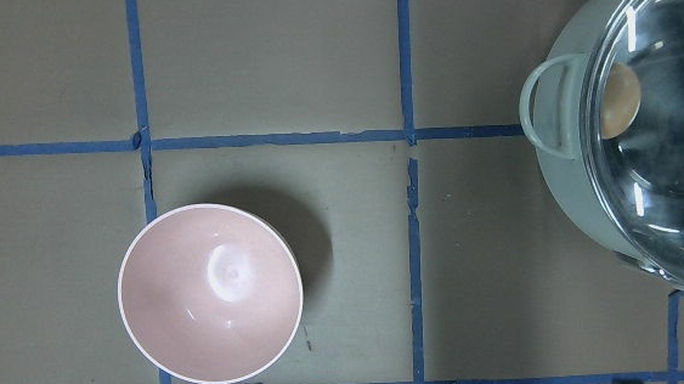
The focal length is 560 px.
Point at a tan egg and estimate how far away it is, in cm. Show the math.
Location: (622, 95)
Edge pixels: (614, 136), (628, 65)
Span in pixels = √((628 - 614)² + (136 - 65)²) = 72 px
Physical span ≈ 5.5 cm
Depth = focal length × physical span / span in pixels = 560 × 5.5 / 72 = 42.8 cm
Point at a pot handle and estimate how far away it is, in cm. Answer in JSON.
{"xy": [574, 61], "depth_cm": 38.4}
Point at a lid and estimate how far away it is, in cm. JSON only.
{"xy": [679, 116], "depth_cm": 47.2}
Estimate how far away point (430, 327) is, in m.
0.529
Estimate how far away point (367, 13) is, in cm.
49.6
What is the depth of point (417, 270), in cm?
52.3
